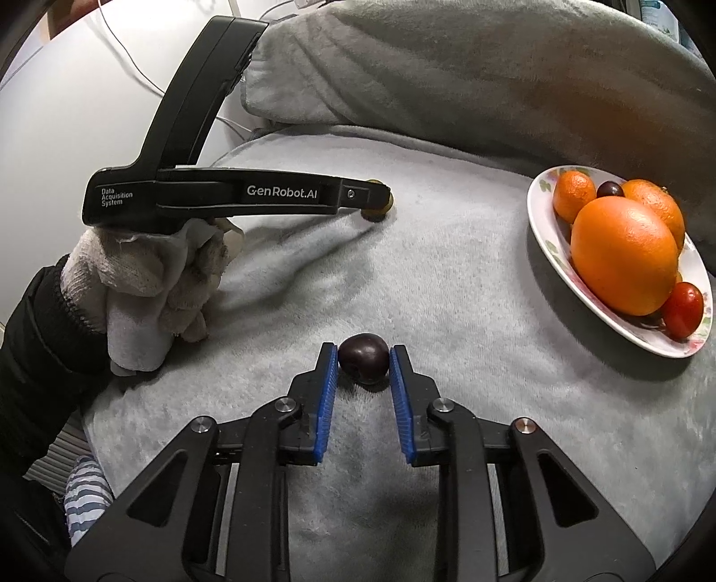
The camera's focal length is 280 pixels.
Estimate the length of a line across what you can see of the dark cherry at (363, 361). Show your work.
Actual span ≈ 2.3 cm
Edges: (363, 333), (363, 383)
Apparent span = 383 - 333 = 50 px
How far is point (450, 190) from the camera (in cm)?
21.5
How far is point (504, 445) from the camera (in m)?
0.061
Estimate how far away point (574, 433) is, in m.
0.086
